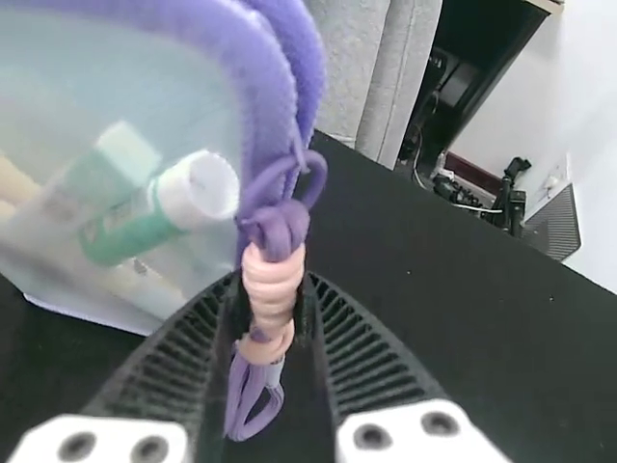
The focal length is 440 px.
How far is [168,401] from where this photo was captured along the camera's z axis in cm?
8.3

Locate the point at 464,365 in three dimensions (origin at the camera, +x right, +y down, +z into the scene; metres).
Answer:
(0.108, 0.093, 0.295)

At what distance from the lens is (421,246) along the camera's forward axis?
353 millimetres

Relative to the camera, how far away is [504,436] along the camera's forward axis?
272 millimetres

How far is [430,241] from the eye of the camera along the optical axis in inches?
14.16

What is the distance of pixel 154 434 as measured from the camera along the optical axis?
72 mm

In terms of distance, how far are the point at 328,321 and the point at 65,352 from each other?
0.582 ft

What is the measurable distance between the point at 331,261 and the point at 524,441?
0.545ft

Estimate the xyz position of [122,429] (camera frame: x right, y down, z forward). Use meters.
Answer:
(-0.030, 0.034, 0.073)

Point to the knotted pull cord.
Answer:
[281,231]

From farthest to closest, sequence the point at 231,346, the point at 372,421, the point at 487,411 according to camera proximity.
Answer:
the point at 487,411 > the point at 231,346 > the point at 372,421

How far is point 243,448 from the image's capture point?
0.222 metres

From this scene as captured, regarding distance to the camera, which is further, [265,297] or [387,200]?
[387,200]

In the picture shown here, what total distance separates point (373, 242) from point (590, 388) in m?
0.186

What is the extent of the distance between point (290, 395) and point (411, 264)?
0.144 meters

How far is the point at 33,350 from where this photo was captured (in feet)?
0.721

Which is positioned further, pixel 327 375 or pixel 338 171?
pixel 338 171

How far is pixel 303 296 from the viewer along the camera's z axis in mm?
119
